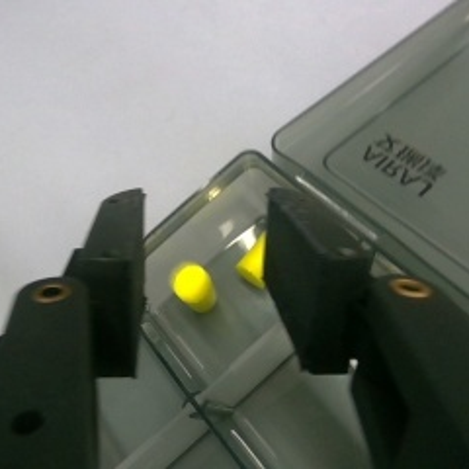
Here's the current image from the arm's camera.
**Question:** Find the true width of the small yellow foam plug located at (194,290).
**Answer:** 1.2 centimeters

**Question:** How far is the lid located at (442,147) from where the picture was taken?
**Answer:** 16.2 centimeters

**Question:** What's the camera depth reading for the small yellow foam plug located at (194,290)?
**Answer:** 14.6 centimeters

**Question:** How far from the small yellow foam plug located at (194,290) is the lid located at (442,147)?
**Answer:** 11.0 centimeters

